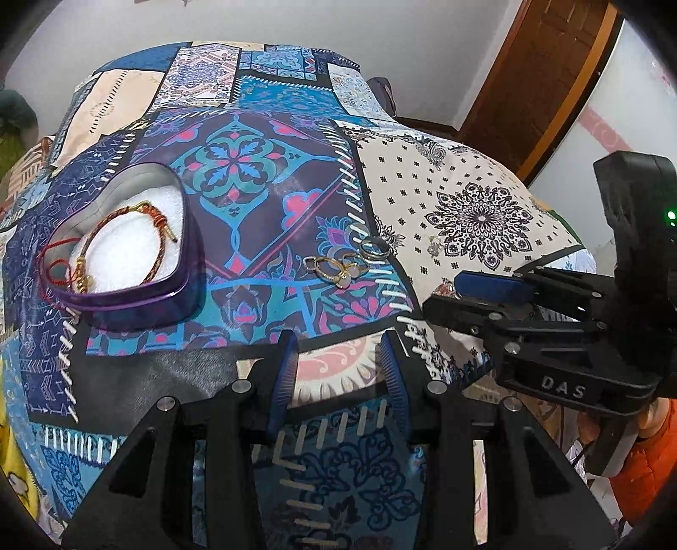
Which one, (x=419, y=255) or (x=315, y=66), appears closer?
(x=419, y=255)

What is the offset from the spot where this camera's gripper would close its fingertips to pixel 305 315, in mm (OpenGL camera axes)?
(-18, 12, -8)

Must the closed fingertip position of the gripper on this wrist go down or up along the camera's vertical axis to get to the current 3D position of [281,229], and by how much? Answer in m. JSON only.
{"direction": "up", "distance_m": 0.063}

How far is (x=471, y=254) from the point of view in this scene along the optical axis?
19.6 cm

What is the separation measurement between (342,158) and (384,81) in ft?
4.811

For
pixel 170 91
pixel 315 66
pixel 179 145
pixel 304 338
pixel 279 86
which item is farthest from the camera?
pixel 315 66

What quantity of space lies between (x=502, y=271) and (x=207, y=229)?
0.214 m

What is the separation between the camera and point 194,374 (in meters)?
0.097

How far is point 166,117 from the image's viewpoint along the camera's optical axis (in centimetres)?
19.1

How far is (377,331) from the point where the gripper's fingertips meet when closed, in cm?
2.3

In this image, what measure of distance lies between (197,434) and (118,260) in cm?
9.4

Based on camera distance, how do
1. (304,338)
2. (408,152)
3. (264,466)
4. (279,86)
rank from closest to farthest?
(264,466) → (304,338) → (408,152) → (279,86)

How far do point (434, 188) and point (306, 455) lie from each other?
0.248 m

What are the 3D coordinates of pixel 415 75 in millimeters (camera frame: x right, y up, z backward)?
(508, 1318, -1322)

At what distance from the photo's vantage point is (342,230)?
18.4 centimetres

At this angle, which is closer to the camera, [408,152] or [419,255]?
[419,255]

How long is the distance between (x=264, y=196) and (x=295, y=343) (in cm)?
10.5

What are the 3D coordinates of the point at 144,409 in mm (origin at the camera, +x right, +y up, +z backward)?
(-86, -60, -78)

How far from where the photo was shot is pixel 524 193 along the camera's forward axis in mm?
245

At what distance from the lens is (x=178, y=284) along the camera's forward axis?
9.5 cm

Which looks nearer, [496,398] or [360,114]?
[496,398]

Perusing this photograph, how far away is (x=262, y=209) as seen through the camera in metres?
0.164

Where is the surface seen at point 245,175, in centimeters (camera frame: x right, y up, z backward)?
(-6.8, 7.0, -17.0)

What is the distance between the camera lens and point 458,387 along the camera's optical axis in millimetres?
133

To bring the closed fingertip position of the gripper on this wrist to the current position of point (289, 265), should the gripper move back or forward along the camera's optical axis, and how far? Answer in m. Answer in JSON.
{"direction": "forward", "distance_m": 0.023}

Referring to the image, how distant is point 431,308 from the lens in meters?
0.147

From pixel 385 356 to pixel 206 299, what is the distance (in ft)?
0.303
